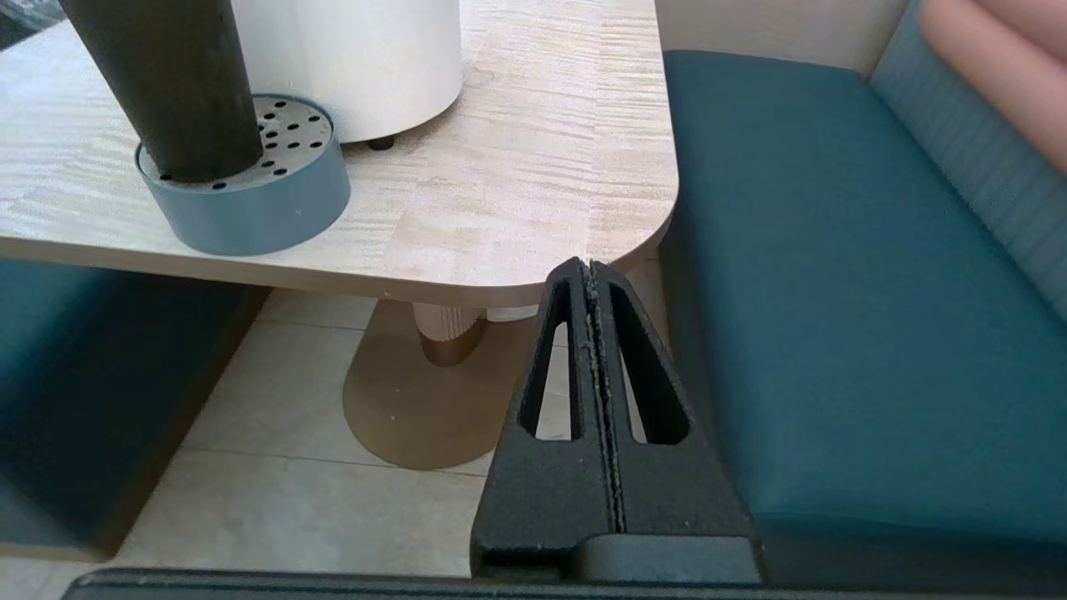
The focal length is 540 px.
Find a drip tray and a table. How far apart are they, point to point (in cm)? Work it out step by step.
Drip tray: pixel (251, 200), depth ≈ 31.3 cm
Table: pixel (517, 183), depth ≈ 39.8 cm
Difference across the image ≈ 15.6 cm
Depth difference = 39.8 - 31.3 = 8.5 cm
Distance = √(difference across the image² + depth difference²) = √(15.6² + 8.5²) = 17.8 cm
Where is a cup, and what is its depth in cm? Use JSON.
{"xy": [167, 83], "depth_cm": 27.1}
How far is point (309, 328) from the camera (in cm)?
118.7
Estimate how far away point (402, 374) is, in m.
1.109
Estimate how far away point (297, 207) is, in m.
0.332
